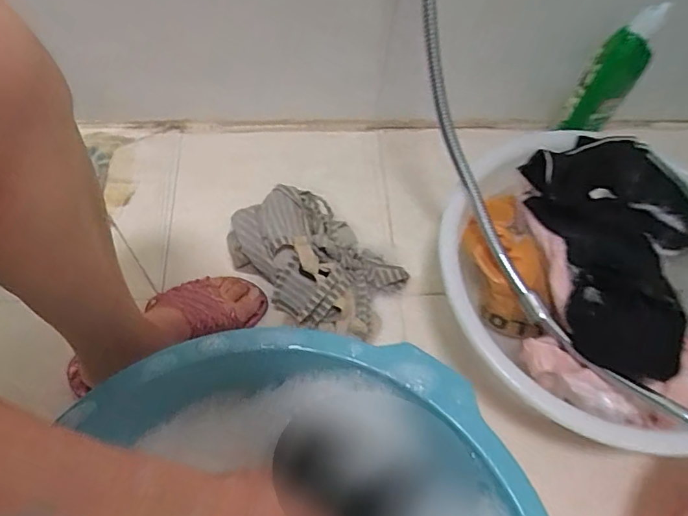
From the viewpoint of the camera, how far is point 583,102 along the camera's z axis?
2.276ft

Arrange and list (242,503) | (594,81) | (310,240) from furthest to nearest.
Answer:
(594,81) > (310,240) > (242,503)

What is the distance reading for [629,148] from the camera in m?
0.549

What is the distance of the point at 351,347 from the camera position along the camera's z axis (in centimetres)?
39.0

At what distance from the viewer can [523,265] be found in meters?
0.559

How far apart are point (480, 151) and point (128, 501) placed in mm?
705

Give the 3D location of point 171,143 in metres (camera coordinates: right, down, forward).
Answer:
(-0.255, -0.169, 0.731)

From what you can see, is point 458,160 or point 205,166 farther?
point 205,166

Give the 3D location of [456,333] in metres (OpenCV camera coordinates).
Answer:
(0.137, 0.092, 0.617)

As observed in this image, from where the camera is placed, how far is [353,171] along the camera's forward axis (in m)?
0.739

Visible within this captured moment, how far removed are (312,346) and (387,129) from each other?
1.558 ft

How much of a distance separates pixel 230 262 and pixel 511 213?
14.03 inches

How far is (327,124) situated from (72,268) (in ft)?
1.639

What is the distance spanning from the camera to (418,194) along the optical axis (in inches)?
28.39

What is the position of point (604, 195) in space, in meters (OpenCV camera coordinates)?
(0.267, -0.064, 0.529)

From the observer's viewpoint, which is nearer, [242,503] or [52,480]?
[52,480]

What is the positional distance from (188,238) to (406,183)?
319 millimetres

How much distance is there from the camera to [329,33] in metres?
0.717

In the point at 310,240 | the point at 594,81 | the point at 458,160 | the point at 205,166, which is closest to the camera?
the point at 458,160

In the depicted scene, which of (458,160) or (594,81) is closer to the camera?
(458,160)

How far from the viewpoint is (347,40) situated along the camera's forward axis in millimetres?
718

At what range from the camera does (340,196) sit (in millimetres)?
725

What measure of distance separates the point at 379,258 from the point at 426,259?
6.5 cm
